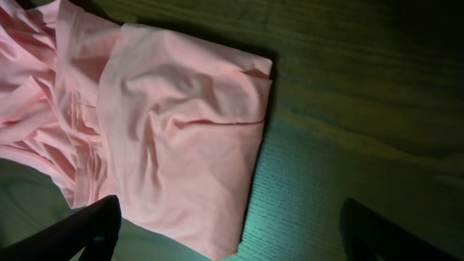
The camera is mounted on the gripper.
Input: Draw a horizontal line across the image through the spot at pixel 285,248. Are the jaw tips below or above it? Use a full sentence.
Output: The jaw tips appear above the spot at pixel 285,248 in the image.
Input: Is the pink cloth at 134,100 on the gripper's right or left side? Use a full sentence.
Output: To reach the pink cloth at 134,100, the hand has to go left.
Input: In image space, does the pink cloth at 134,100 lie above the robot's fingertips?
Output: Yes.
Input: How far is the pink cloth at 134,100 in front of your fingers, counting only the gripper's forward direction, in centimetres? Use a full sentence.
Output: The forward distance from the fingertips along the tool axis to the pink cloth at 134,100 is 14.1 cm.
